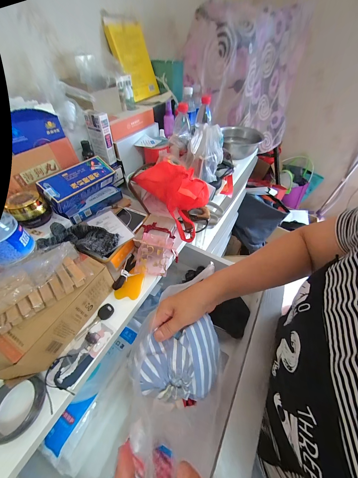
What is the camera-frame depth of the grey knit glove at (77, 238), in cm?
35.1
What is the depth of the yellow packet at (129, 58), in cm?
58.8
